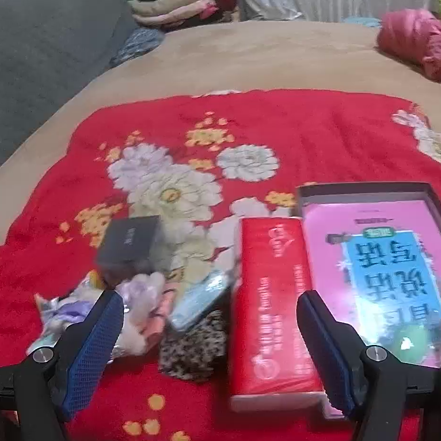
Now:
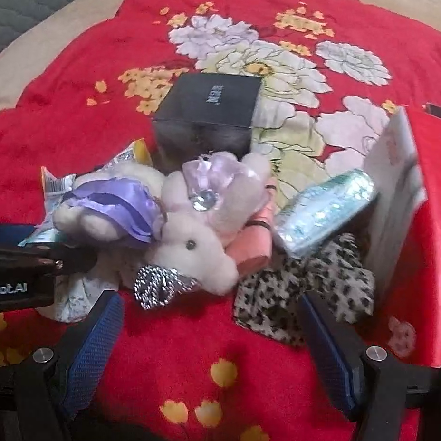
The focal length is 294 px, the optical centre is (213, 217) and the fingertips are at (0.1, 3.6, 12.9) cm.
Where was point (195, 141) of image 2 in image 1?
[125, 268]
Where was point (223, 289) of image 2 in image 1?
[140, 352]
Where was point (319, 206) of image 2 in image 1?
[192, 299]
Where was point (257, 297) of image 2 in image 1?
[169, 356]
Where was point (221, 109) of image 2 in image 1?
[133, 248]
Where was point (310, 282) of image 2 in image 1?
[190, 343]
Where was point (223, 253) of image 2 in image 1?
[138, 333]
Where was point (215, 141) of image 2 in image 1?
[136, 266]
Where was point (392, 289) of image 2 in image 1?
[230, 340]
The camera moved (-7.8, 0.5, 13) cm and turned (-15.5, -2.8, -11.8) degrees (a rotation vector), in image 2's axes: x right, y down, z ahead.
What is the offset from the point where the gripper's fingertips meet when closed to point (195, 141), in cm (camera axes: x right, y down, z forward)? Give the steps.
Match in image 1: (125, 268)
Lens distortion: too large to triangulate
Depth ≈ 20.7 cm
Right of the camera = (x − centre x) × depth ÷ focal length = (195 − 213) × 20.7 ÷ 294 = -1.3 cm
Down from the camera = (y − centre y) × depth ÷ focal length = (141 − 217) × 20.7 ÷ 294 = -5.4 cm
From the fingertips = (right, down, depth) − fingertips = (-1.3, -5.4, 20.7) − (0.1, 3.6, 12.9) = (-1.4, -9.0, 7.8) cm
Between the fingers? no
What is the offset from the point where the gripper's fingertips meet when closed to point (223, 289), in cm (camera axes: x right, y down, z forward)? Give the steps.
Match in image 1: (140, 352)
Lens distortion: too large to triangulate
Depth ≈ 14.4 cm
Right of the camera = (x − centre x) × depth ÷ focal length = (223 − 213) × 14.4 ÷ 294 = 0.5 cm
Down from the camera = (y − centre y) × depth ÷ focal length = (289 − 217) × 14.4 ÷ 294 = 3.5 cm
From the fingertips = (right, down, depth) − fingertips = (0.5, 3.5, 14.4) − (0.1, 3.6, 12.9) = (0.4, -0.1, 1.5) cm
Between the fingers? maybe
